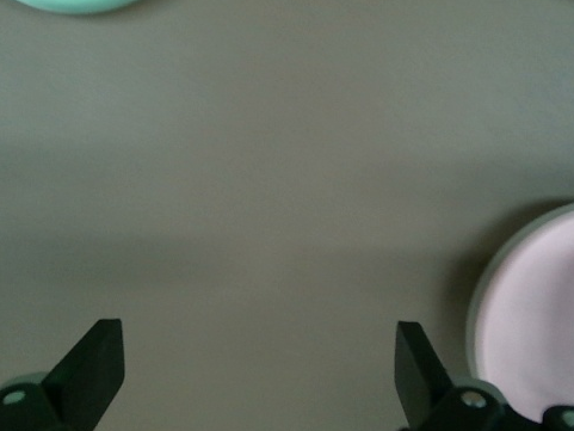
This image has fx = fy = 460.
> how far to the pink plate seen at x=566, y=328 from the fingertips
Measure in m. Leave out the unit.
0.281
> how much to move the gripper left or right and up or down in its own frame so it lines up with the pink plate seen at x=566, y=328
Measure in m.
right: 0.215, then down: 0.067
